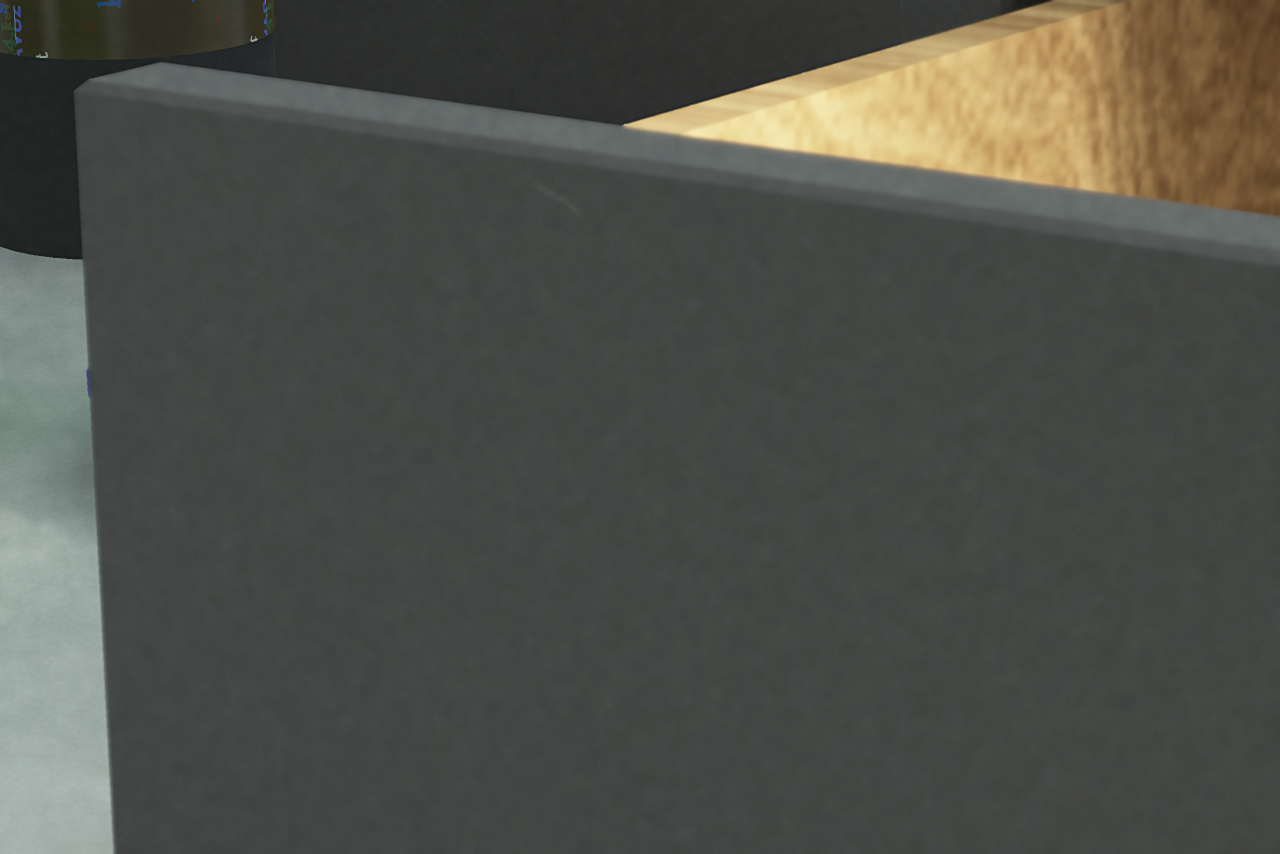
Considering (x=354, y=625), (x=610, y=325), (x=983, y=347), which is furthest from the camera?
(x=354, y=625)

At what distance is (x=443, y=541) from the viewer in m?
0.379

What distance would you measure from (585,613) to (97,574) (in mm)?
271

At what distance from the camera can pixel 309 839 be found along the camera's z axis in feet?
1.307

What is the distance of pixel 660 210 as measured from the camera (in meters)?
0.356

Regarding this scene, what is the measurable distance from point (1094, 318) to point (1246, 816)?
42 mm

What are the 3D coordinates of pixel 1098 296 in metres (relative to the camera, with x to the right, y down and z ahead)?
(0.036, -0.010, 0.332)

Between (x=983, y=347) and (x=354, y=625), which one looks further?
(x=354, y=625)

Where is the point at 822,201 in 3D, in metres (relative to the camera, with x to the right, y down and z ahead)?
(0.015, -0.019, 0.346)

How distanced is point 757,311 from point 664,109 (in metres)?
0.838

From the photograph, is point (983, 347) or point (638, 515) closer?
point (983, 347)

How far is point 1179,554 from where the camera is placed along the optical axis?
0.333m

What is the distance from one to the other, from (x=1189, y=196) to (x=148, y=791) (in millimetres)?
198

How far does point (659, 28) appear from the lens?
1.180 m

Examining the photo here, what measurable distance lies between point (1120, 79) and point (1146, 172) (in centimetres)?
1.5

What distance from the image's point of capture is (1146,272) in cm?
32.9

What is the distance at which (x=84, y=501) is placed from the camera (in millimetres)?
668

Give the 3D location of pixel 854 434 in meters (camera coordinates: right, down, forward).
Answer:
(0.018, 0.001, 0.349)

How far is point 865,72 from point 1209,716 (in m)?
0.169

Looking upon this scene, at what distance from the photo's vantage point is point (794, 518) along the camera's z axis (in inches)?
13.97

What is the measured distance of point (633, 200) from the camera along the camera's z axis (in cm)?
35.7

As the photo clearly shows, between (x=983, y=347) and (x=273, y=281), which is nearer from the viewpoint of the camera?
(x=983, y=347)

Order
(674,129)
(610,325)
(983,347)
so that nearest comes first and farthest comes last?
(983,347), (610,325), (674,129)
